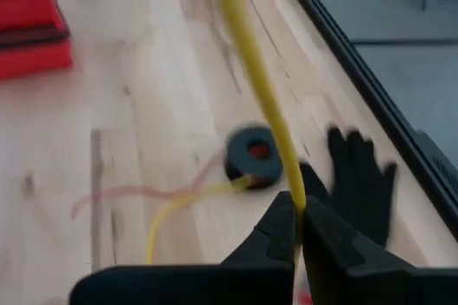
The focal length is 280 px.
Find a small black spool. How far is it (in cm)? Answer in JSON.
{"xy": [254, 160], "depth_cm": 28.1}
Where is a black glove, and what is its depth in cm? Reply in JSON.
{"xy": [360, 199], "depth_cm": 30.1}
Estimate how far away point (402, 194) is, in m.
0.34
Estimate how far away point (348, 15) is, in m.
2.15
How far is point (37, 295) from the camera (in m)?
0.21
